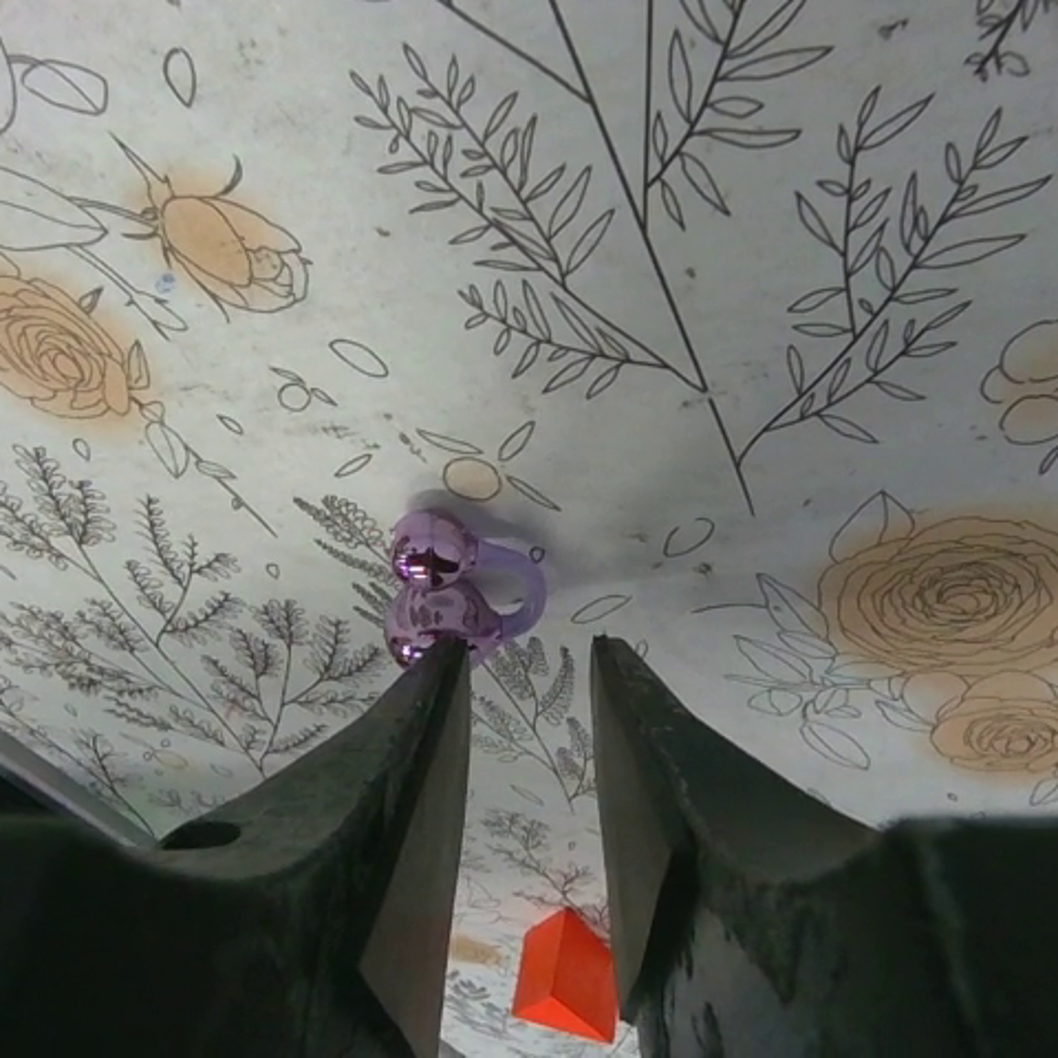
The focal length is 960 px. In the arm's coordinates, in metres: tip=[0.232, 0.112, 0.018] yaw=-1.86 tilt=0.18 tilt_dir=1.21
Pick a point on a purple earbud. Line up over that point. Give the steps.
Purple earbud: pixel (437, 552)
Spot straight below the gripper: (542, 592)
Error right in the picture ≈ -0.015 m
Error up in the picture ≈ 0.013 m
Picture right, in the arm's axes = (cos(yaw), sin(yaw)) = (cos(-1.86), sin(-1.86)) = (-0.285, -0.958)
Picture up, in the arm's axes = (-sin(yaw), cos(yaw)) = (0.958, -0.285)
Move = error right * picture right + error up * picture up = -0.015 * (-0.285, -0.958) + 0.013 * (0.958, -0.285) = (0.017, 0.011) m
Target = tip + move = (0.232, 0.112) + (0.017, 0.011) = (0.249, 0.123) m
Distance to move = sqrt(0.017^2 + 0.011^2) = 0.02025 m
Lined up already (within 0.02 m)? 0.02025 >= 0.02, so no
